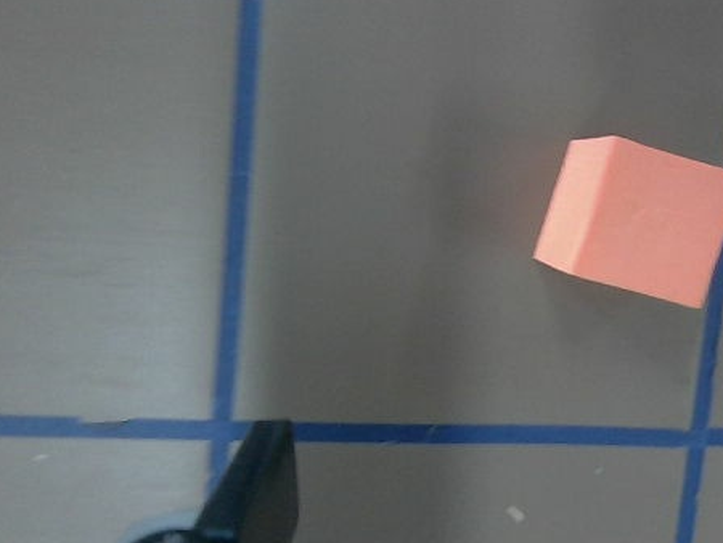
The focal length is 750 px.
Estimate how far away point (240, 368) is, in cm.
35.8
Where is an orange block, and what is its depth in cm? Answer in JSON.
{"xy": [638, 219], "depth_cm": 31.2}
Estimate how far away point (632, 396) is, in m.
0.387
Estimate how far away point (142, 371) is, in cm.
35.2
